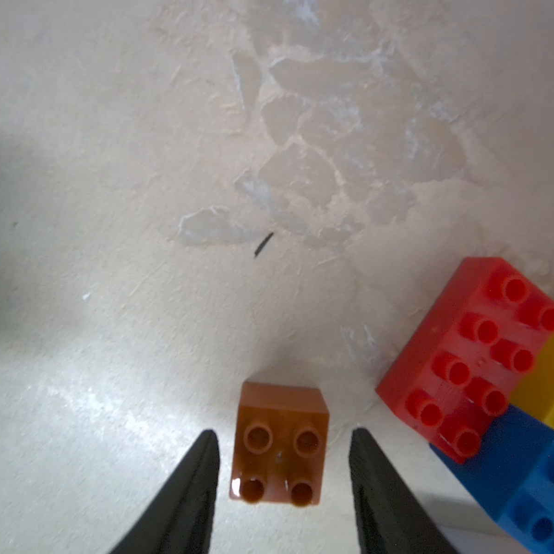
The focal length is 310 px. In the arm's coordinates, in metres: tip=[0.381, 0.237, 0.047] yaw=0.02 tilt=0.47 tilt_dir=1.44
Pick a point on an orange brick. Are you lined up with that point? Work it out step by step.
Orange brick: pixel (278, 444)
Where the gripper would land: (284, 438)
Offset right in the image ≈ -0.002 m
Offset up in the image ≈ -0.002 m
Image right, in the arm's axes = (cos(yaw), sin(yaw)) = (cos(0.02), sin(0.02)) = (1.000, 0.020)
Image up, in the arm's axes = (-sin(yaw), cos(yaw)) = (-0.020, 1.000)
Move = offset right × image right + offset up × image up = -0.002 × (1.000, 0.020) + (-0.002) × (-0.020, 1.000) = (-0.002, -0.002) m
Goal = tip + move = (0.381, 0.237) + (-0.002, -0.002) = (0.379, 0.235) m
Length of the move = √((-0.002)² + (-0.002)²) = 0.003 m
Lined up (within 0.02 m)? 0.003 < 0.02, so yes
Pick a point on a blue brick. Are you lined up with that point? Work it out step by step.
Blue brick: pixel (541, 474)
Where the gripper would land: (284, 438)
Offset right in the image ≈ 0.076 m
Offset up in the image ≈ -0.005 m
Image right, in the arm's axes = (cos(yaw), sin(yaw)) = (cos(0.02), sin(0.02)) = (1.000, 0.020)
Image up, in the arm's axes = (-sin(yaw), cos(yaw)) = (-0.020, 1.000)
Move = offset right × image right + offset up × image up = 0.076 × (1.000, 0.020) + (-0.005) × (-0.020, 1.000) = (0.076, -0.003) m
Goal = tip + move = (0.381, 0.237) + (0.076, -0.003) = (0.457, 0.234) m
Length of the move = √(0.076² + (-0.003)²) = 0.076 m
Lined up (within 0.02 m)? 0.076 ≥ 0.02, so no
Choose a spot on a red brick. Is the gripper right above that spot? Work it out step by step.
Red brick: pixel (470, 356)
Where the gripper would land: (284, 438)
Offset right in the image ≈ 0.066 m
Offset up in the image ≈ 0.024 m
Image right, in the arm's axes = (cos(yaw), sin(yaw)) = (cos(0.02), sin(0.02)) = (1.000, 0.020)
Image up, in the arm's axes = (-sin(yaw), cos(yaw)) = (-0.020, 1.000)
Move = offset right × image right + offset up × image up = 0.066 × (1.000, 0.020) + 0.024 × (-0.020, 1.000) = (0.066, 0.025) m
Goal = tip + move = (0.381, 0.237) + (0.066, 0.025) = (0.447, 0.262) m
Length of the move = √(0.066² + 0.025²) = 0.071 m
Lined up (within 0.02 m)? 0.071 ≥ 0.02, so no
